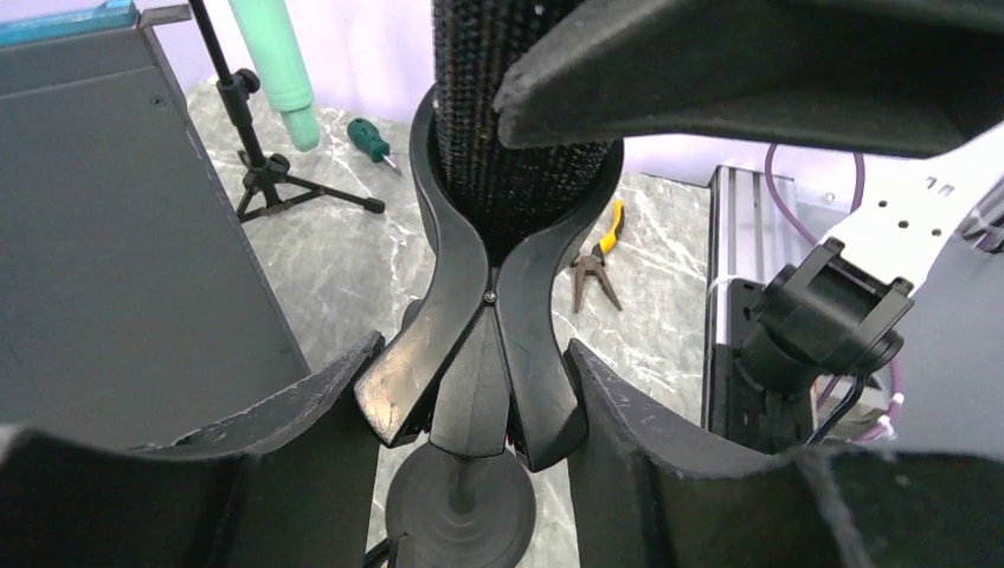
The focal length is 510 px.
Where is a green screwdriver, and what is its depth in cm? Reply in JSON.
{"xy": [364, 135], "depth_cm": 60.9}
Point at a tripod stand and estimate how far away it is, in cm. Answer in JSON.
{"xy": [238, 83], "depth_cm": 43.5}
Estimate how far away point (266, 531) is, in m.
0.068
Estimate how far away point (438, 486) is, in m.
0.382
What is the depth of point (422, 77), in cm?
65.9
